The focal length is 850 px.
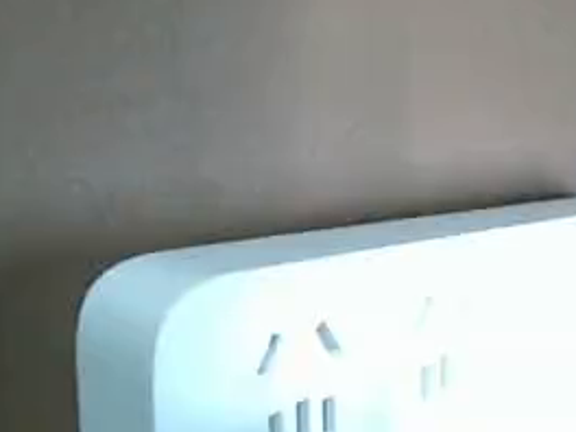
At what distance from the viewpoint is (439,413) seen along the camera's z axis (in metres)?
0.19

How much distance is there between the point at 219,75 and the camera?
0.17 meters

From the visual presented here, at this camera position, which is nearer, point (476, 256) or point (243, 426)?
point (243, 426)

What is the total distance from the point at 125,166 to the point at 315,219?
0.05 m

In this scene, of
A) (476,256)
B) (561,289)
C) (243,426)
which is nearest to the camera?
(243,426)

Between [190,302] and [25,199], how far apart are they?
3.3cm

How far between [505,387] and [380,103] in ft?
0.25

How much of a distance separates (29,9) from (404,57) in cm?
9.2

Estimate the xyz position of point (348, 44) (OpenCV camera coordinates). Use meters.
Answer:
(0.014, -0.039, 0.197)

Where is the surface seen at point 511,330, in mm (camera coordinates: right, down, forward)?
(55, 28, 202)

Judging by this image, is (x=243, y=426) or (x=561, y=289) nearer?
(x=243, y=426)

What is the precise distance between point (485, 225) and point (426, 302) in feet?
0.11

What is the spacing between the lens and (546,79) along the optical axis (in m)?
0.25

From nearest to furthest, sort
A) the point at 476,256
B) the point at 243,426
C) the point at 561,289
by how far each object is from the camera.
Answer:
the point at 243,426
the point at 476,256
the point at 561,289

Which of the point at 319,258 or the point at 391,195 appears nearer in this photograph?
the point at 319,258

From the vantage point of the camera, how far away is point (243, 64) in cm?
17.8

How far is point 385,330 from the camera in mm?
174

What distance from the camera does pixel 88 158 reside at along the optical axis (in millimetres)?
159

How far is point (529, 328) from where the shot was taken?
0.21 m

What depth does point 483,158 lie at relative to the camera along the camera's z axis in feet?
0.77

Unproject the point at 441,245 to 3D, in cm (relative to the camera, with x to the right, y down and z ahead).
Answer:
(3.4, 0.7, 18.5)

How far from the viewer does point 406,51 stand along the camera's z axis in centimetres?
21.0

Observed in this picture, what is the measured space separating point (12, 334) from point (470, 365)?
97 millimetres
